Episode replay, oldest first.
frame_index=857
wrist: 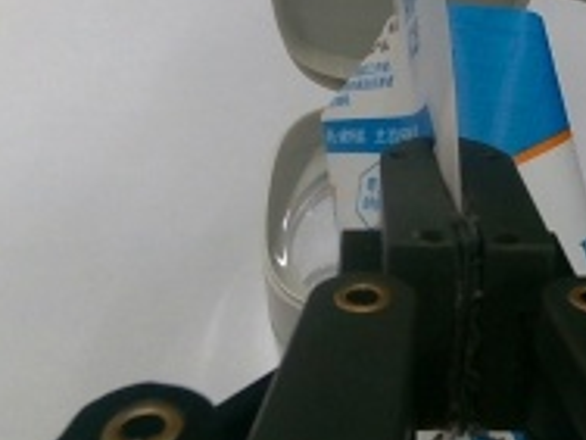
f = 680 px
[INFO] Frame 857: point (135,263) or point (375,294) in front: point (375,294)
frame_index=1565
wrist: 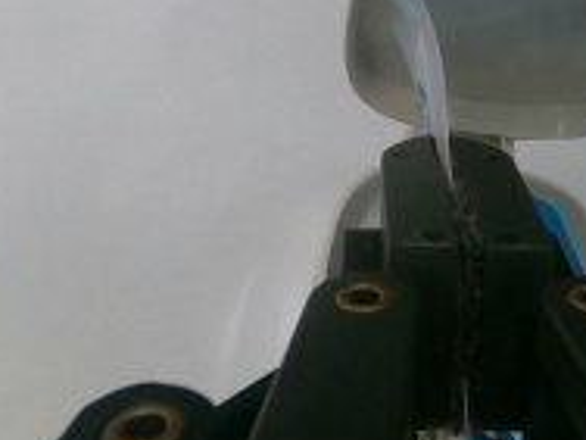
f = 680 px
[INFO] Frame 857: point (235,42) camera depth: 0.383 m
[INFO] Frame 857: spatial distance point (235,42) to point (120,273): 0.149 m
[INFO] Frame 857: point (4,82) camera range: 0.373 m
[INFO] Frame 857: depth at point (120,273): 0.308 m
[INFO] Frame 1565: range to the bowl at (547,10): 0.133 m
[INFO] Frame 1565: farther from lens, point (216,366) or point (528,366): point (216,366)
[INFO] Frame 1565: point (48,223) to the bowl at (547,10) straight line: 0.210 m
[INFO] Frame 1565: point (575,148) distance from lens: 0.284 m
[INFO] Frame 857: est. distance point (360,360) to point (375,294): 0.013 m
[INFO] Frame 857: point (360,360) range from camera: 0.068 m
